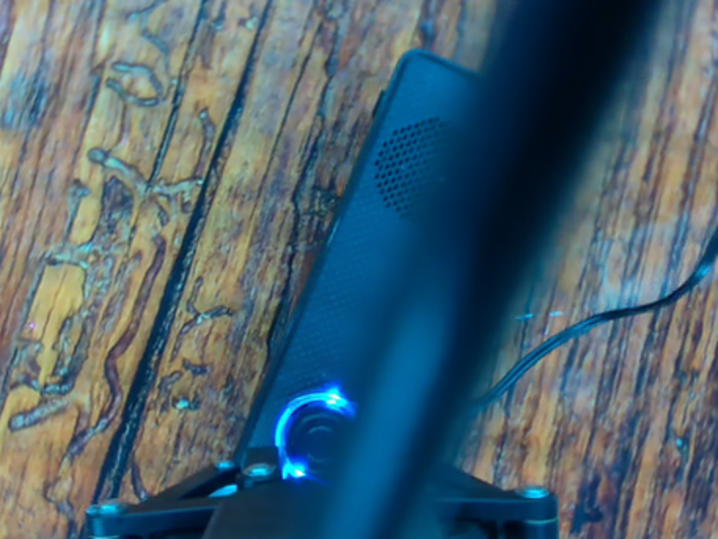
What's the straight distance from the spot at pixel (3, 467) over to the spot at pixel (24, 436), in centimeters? The segment joining the spot at pixel (3, 467) and the spot at pixel (24, 436) has a length of 1.7 cm.
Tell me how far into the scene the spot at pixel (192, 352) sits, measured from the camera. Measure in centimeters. The depth of the spot at pixel (192, 352) is 33.1 cm.
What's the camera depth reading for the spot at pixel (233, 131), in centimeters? The estimated depth of the spot at pixel (233, 131) from the camera is 33.1 cm.
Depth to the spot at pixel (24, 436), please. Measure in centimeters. Looking through the camera, the spot at pixel (24, 436) is about 32.3 cm away.
